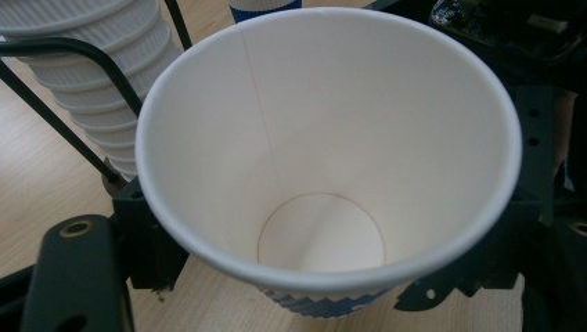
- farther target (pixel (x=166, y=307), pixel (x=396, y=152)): pixel (x=166, y=307)
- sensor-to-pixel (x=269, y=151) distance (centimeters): 11.2
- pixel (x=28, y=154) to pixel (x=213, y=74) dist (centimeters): 29.8
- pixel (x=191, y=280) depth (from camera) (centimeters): 18.9
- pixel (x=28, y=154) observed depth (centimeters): 27.9
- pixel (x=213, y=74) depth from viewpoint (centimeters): 8.6
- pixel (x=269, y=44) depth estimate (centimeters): 9.0
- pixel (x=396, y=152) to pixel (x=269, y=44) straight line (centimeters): 5.3
